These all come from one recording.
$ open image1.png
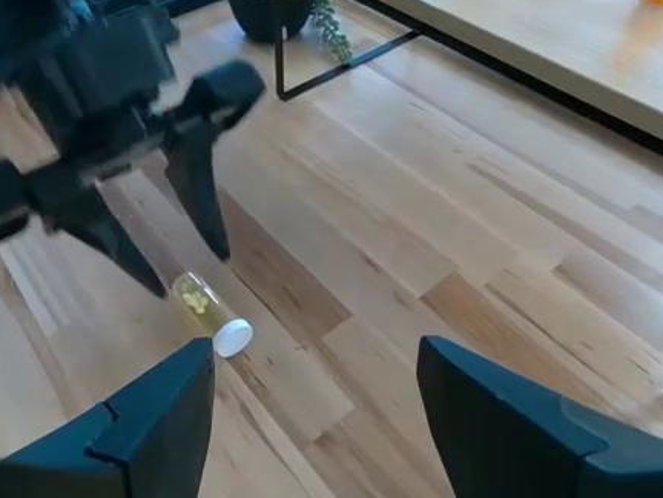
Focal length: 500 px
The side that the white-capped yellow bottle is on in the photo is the left.
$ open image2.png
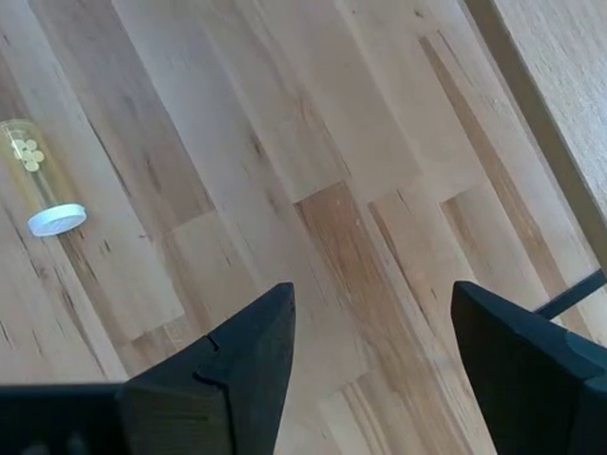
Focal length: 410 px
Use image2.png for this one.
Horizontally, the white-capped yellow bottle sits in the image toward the left.
